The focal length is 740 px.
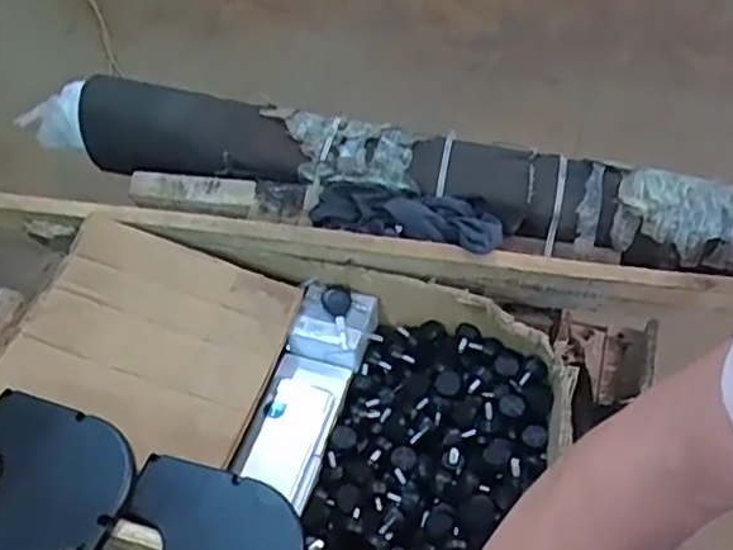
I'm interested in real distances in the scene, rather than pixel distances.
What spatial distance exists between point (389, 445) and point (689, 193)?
464 millimetres

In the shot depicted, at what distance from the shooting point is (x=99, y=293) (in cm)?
83.1

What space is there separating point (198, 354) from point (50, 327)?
16.2cm

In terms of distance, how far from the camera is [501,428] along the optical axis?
76.9cm

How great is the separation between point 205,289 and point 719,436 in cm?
59.0

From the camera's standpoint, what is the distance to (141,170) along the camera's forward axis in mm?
1021

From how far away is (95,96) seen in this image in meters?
1.038

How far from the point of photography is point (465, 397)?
2.663 ft

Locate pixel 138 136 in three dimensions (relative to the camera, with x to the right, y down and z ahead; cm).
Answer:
(-31.3, -19.1, 103.1)

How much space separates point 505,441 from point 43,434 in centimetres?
44.6

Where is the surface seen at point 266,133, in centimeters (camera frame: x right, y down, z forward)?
(-13.0, -18.5, 97.1)

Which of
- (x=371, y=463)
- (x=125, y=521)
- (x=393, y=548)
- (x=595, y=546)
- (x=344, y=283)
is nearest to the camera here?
(x=595, y=546)

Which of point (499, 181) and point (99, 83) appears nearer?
point (499, 181)

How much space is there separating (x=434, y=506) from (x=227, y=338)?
0.285 metres

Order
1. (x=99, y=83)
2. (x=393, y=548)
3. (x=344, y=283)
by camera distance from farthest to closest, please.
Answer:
(x=99, y=83), (x=344, y=283), (x=393, y=548)

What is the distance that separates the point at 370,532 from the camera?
0.719m

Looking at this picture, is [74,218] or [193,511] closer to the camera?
[193,511]

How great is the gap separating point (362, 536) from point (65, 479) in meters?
0.275

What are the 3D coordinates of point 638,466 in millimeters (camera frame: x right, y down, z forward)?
(158, 111, 419)

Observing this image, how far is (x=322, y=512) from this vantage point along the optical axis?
2.457 ft

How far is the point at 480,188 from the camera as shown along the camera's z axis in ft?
2.914

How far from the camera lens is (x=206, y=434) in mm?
752

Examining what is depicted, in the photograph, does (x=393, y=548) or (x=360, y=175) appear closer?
(x=393, y=548)
